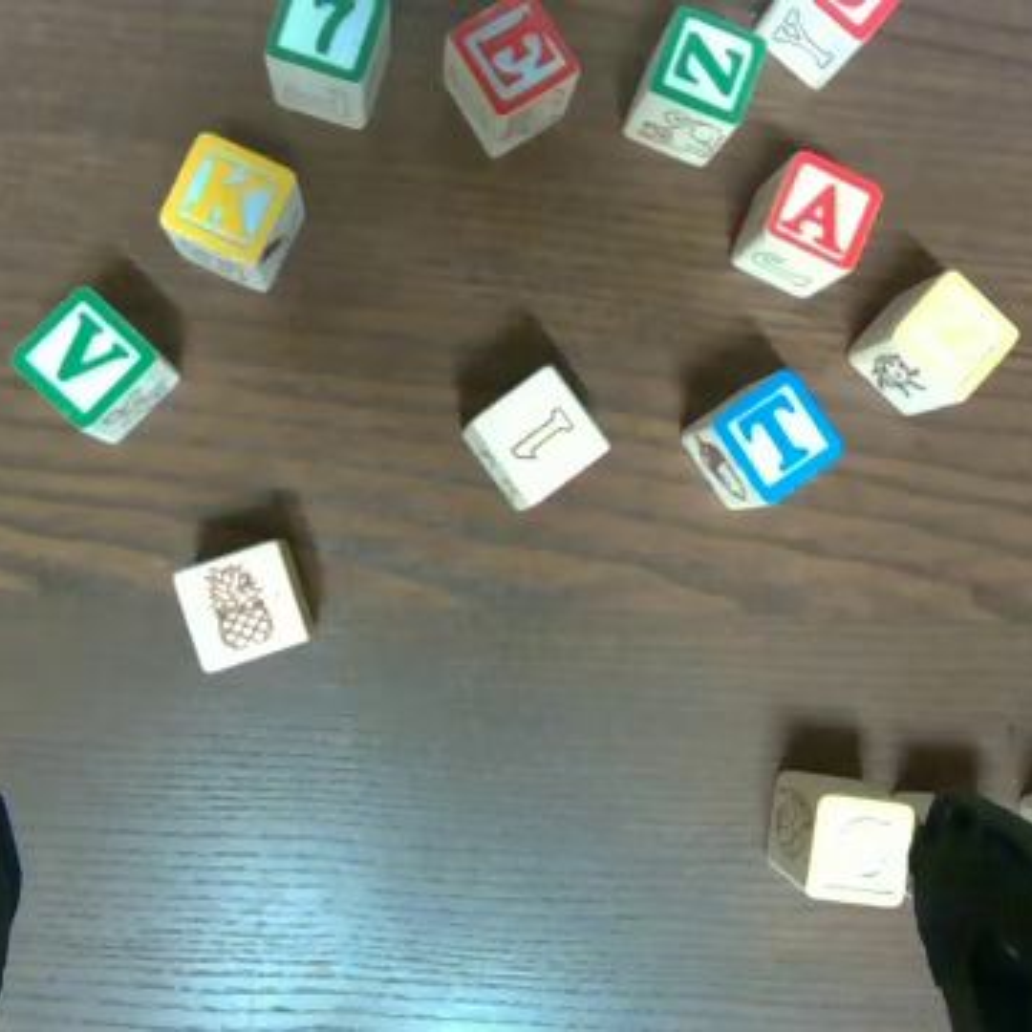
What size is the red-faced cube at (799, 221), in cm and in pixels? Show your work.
Actual span ≈ 3.6 cm
Opposite edges: (755, 199), (862, 253)
Apparent span = √((862 - 755)² + (253 - 199)²) = 120 px
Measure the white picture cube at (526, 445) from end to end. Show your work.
Actual span ≈ 3.2 cm
Opposite edges: (491, 472), (581, 405)
Apparent span = √((581 - 491)² + (472 - 405)²) = 112 px
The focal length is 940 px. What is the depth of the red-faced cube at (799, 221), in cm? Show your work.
Distance from the camera = focal length · actual span / apparent span = 940 · 3.6 / 120 = 28.2 cm
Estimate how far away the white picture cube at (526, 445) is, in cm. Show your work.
Distance from the camera = focal length · actual span / apparent span = 940 · 3.2 / 112 = 26.9 cm
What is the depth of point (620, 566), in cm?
29.9
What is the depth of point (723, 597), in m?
0.30
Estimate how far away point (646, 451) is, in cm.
30.1
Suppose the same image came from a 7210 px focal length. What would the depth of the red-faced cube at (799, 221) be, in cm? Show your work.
Distance from the camera = focal length · actual span / apparent span = 7210 · 3.6 / 120 = 216.3 cm
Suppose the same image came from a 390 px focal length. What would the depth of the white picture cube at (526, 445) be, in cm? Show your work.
Distance from the camera = focal length · actual span / apparent span = 390 · 3.2 / 112 = 11.1 cm
